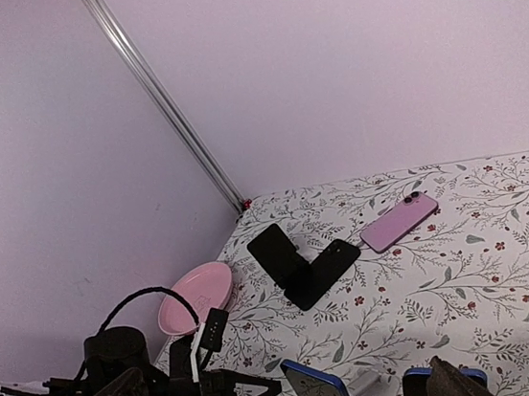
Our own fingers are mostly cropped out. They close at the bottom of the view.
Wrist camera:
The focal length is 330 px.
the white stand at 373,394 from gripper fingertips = 337 mm
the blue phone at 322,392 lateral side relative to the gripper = Right
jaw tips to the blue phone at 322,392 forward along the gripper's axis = 118 mm
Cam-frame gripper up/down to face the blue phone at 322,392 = Down
